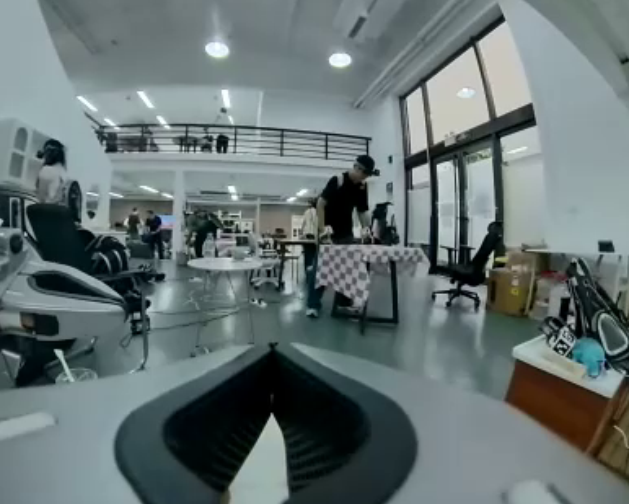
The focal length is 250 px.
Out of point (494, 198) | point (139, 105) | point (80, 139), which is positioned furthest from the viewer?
point (139, 105)

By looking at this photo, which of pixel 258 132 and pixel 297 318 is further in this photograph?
pixel 258 132

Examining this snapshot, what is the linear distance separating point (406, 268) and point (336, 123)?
5.975m

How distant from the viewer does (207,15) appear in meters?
3.773

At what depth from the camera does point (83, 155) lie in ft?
8.747

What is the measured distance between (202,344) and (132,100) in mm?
8590

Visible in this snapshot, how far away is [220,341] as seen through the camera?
6.111ft

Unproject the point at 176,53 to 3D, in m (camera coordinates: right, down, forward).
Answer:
(-3.462, -5.192, 4.578)

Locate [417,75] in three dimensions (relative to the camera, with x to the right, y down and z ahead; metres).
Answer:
(2.618, -4.067, 4.921)

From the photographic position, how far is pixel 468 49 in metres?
3.624

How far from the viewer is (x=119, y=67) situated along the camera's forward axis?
4443mm

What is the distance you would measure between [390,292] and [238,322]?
7.651ft

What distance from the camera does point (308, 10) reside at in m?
3.969

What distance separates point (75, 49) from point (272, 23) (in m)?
5.486

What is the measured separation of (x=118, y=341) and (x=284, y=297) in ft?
6.839

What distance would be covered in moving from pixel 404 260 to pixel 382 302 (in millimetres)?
1125

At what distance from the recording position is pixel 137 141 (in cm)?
539.2

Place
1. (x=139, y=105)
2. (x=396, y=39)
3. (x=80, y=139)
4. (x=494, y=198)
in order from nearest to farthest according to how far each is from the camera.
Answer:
(x=80, y=139)
(x=494, y=198)
(x=396, y=39)
(x=139, y=105)

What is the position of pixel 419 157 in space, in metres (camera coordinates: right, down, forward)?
(2.547, -2.172, 5.495)

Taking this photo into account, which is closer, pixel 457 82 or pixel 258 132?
pixel 457 82

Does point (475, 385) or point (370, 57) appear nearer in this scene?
point (475, 385)

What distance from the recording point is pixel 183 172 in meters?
5.544

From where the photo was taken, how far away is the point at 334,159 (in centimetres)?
678.7
